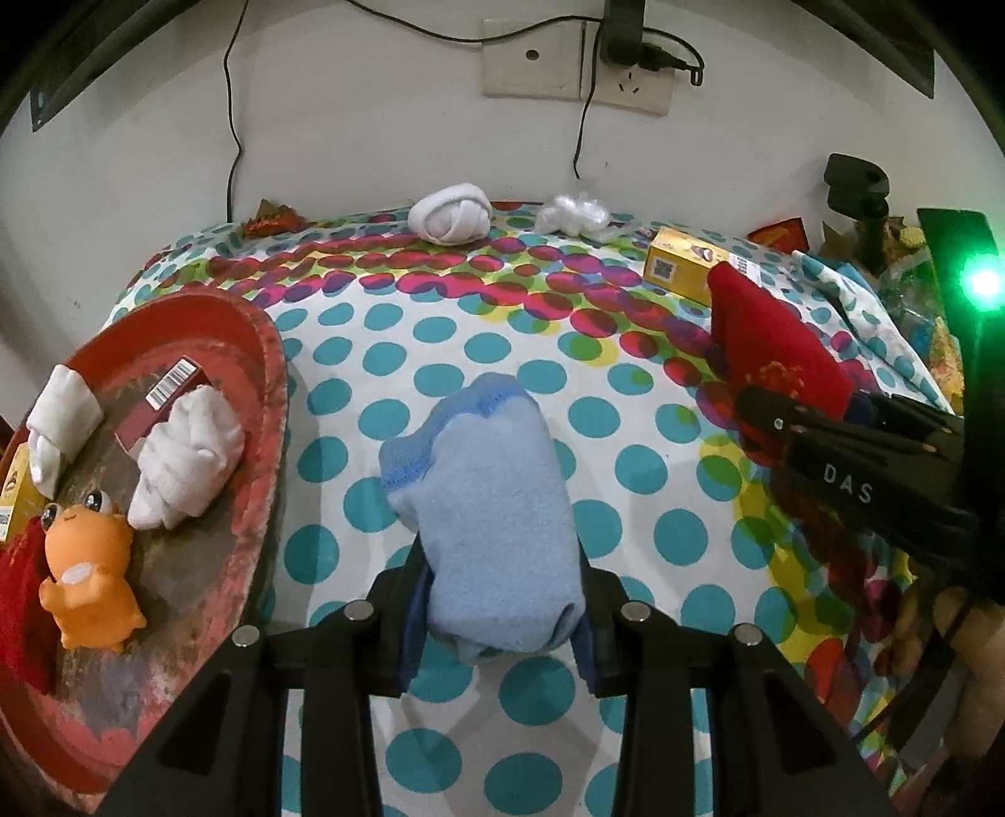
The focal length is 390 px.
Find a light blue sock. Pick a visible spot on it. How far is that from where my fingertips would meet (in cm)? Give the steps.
Where the fingertips would meet: pixel (495, 533), depth ≈ 13.1 cm
Light blue sock: pixel (479, 483), depth ≈ 9.8 cm
Forward = object depth - fingertip depth = 9.8 - 13.1 = -3.3 cm
Right of the fingertips ≈ -0.4 cm
Down from the fingertips ≈ -2.2 cm
Total distance = √(forward² + right² + down²) = √((-3.3)² + (-0.4)² + (-2.2)²) = 4.0 cm
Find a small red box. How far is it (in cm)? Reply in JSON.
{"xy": [186, 372], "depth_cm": 14.8}
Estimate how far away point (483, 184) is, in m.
0.311
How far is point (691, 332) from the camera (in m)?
0.211
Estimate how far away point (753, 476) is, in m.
0.150
